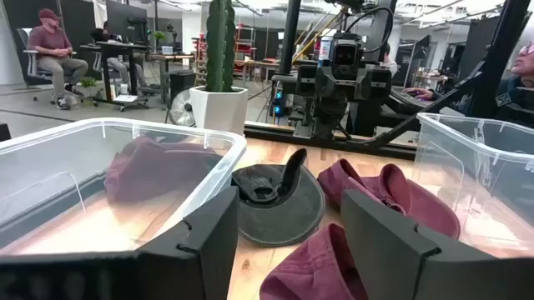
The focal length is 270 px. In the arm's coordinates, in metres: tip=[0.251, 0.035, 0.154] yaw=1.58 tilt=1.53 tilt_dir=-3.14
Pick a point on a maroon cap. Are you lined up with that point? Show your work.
Maroon cap: at (390, 188)
Spot straight below the gripper: below the picture
Error right in the picture: about 0.192 m
Error up in the picture: about 0.278 m
Picture right, in the arm's axes = (cos(yaw), sin(yaw)) = (cos(1.58), sin(1.58)) = (-0.009, 1.000)
Picture up, in the arm's axes = (-sin(yaw), cos(yaw)) = (-1.000, -0.009)
Move = error right * picture right + error up * picture up = 0.192 * (-0.009, 1.000) + 0.278 * (-1.000, -0.009) = (-0.280, 0.189) m
Target = tip + move = (0.251, 0.035) + (-0.280, 0.189) = (-0.029, 0.224) m
Length of the move = sqrt((-0.280)^2 + 0.189^2) = 0.338 m
Lined up (within 0.02 m)? 0.338 >= 0.02, so no
